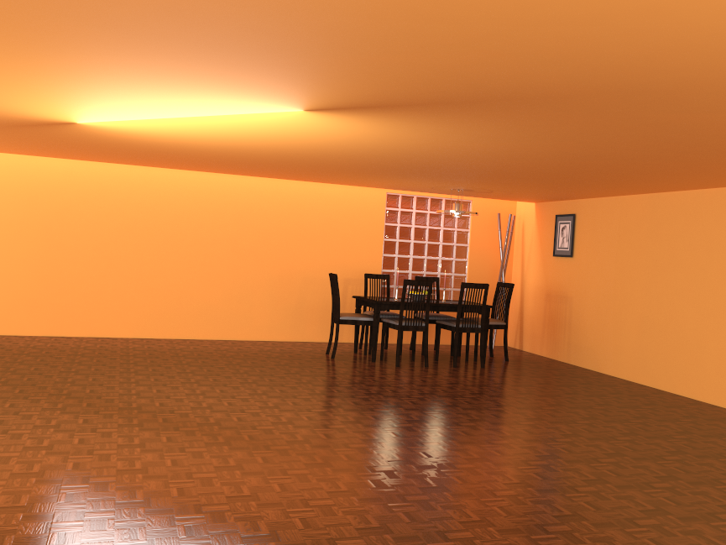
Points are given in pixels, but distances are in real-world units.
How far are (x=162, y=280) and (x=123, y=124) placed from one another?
130 inches

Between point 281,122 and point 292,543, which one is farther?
point 281,122

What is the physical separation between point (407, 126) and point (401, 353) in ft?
13.0

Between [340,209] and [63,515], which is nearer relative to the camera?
[63,515]

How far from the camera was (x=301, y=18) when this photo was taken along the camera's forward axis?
224 centimetres

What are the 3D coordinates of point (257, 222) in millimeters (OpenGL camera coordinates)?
(-1130, 531, -7989)

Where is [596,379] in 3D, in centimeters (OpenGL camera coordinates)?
(213, -97, -677)

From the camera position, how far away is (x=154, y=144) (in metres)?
5.46

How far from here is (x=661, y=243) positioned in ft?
21.2

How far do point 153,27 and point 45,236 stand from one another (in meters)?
5.50

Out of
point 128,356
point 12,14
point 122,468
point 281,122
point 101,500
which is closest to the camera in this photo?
point 12,14

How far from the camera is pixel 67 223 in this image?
7.42 m

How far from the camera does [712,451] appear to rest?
4.28 m

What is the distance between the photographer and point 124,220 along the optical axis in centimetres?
758

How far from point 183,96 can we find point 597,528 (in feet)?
8.72

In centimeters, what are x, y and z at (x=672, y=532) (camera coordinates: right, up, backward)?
(122, -102, -291)

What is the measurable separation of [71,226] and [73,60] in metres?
4.79

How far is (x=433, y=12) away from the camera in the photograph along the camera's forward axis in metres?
2.09

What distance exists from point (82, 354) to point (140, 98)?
3368 millimetres

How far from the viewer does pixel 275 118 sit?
4.03 metres

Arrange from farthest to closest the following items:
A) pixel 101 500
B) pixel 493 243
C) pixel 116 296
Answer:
pixel 493 243, pixel 116 296, pixel 101 500

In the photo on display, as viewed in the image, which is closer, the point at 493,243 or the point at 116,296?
the point at 116,296

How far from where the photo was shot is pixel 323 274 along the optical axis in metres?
8.24
